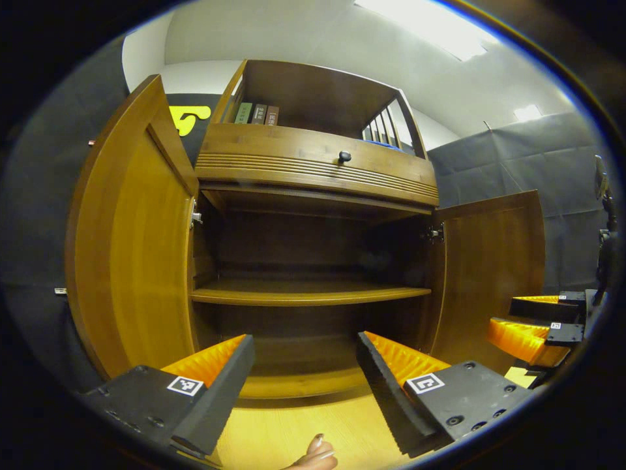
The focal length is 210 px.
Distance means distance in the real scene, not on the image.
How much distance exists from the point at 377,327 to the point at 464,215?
0.535 meters

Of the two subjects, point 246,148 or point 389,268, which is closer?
point 246,148

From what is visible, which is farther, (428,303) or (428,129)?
(428,129)

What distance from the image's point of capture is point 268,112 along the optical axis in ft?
2.064

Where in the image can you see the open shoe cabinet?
(311,294)

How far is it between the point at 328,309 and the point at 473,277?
54.2 cm

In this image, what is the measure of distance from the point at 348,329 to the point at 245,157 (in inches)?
30.29

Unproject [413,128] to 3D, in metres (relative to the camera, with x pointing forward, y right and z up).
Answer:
(0.544, 0.335, 0.396)

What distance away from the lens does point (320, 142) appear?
404 millimetres

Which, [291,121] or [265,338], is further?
[291,121]

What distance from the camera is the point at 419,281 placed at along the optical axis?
49.8cm

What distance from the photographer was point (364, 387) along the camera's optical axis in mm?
402

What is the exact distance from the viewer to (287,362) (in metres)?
0.539

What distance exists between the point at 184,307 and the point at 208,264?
22.9cm

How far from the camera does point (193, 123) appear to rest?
0.735m

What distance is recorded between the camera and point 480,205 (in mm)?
335

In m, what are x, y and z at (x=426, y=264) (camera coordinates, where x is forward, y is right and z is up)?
(0.481, 0.294, -0.084)

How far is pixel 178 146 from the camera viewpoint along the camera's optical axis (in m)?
0.179
